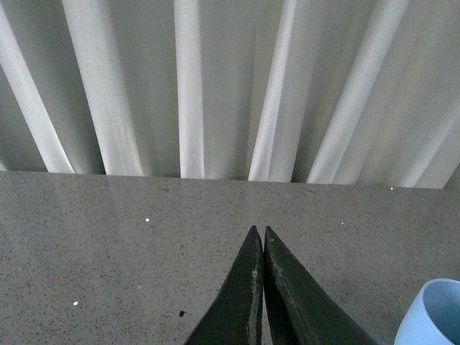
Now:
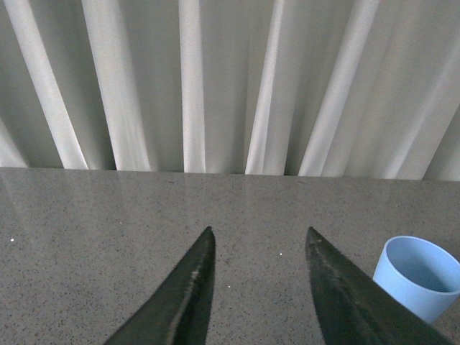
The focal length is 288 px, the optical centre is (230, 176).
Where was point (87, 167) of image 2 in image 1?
[72, 171]
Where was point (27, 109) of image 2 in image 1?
[2, 106]
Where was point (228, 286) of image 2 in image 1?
hidden
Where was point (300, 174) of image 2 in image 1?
[310, 181]
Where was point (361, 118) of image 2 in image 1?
[381, 121]
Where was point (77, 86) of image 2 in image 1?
[57, 81]
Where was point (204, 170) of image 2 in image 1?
[203, 175]
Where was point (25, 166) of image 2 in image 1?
[3, 169]
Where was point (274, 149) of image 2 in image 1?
[282, 154]
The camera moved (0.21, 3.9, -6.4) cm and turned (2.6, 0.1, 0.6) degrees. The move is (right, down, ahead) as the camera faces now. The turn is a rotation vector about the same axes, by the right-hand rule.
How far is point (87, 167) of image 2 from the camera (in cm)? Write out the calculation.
Match in image 1: (72, 171)
Lens distortion: small
With the camera's turn undone = (72, 171) rotated by (-2.6, -0.1, -0.6) degrees = (71, 186)
Parallax in y = 186 - 167 = 19 px
Pixels from centre = 186 - 176 = 10 px
Depth = (focal length * move down - pixels from centre * move ahead) / parallax = (288 * 3.9 - 10 * (-6.4)) / 19 = (1123.2 - (-64)) / 19 = 1187.2 / 19 = 62.5 cm
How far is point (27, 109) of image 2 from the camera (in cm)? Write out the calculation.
Match in image 1: (2, 106)
Lens distortion: small
With the camera's turn undone = (2, 106) rotated by (-2.6, -0.1, -0.6) degrees = (3, 122)
Parallax in x = 3 - 27 = -24 px
Pixels from centre = 3 - 230 = -227 px
Depth = (focal length * move right - pixels from centre * move ahead) / parallax = (288 * 0.21 - (-227) * (-6.4)) / (-24) = (60.48 - 1452.8) / (-24) = -1392.32 / (-24) = 58.0 cm
